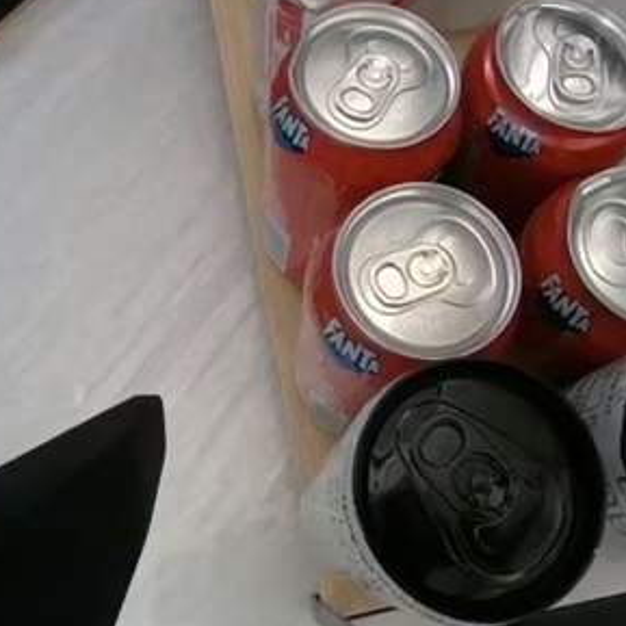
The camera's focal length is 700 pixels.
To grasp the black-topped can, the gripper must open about 56 mm.
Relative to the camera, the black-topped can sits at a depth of 147 mm.
